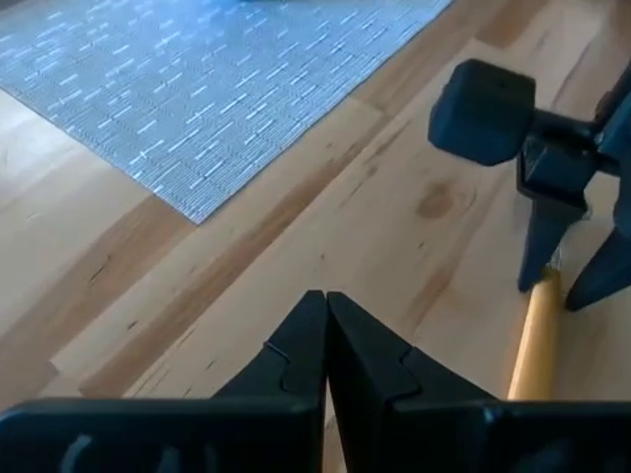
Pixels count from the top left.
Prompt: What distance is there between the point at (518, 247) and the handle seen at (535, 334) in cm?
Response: Approximately 5.9 cm.

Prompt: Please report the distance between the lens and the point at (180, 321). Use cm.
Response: 23.1 cm.

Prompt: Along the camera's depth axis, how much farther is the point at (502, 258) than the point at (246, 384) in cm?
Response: Roughly 20.7 cm farther from the camera.

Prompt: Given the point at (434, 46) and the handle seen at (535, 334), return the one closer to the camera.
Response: Looks like the handle seen at (535, 334).

